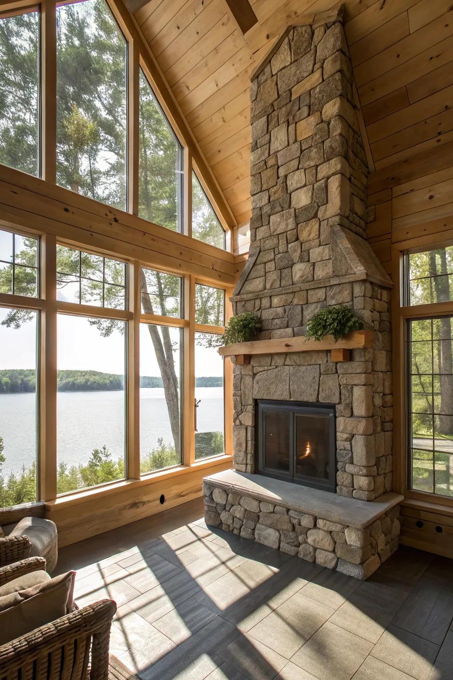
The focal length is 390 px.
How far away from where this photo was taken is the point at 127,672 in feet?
7.04

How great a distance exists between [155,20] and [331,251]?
376 centimetres

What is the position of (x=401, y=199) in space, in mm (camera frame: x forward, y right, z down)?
(4019, 1806, -1448)

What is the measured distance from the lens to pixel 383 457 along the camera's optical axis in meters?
3.73

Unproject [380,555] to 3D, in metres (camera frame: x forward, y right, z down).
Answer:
(3.38, 1.36, 1.90)

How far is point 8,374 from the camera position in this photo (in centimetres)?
358

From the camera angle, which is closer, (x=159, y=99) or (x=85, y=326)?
(x=85, y=326)

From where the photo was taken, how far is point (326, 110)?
396cm

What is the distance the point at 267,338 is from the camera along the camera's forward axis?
4.43m

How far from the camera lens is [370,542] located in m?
3.20

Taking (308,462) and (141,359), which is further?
(141,359)

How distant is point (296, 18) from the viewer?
13.7ft

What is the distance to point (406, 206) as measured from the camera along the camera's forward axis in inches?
156

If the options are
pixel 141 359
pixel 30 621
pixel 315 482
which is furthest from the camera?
pixel 141 359

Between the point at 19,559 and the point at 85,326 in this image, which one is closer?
the point at 19,559

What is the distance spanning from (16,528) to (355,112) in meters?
5.09

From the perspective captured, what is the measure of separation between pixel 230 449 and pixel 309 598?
318cm

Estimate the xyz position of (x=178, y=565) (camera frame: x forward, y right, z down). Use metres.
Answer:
(3.33, -0.42, 1.96)

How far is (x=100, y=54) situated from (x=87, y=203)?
1.94 m

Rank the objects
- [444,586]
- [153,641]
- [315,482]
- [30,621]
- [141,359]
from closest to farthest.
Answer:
1. [30,621]
2. [153,641]
3. [444,586]
4. [315,482]
5. [141,359]

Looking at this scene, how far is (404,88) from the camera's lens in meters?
3.80

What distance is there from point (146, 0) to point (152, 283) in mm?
2808

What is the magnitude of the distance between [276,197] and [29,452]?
3.77 metres
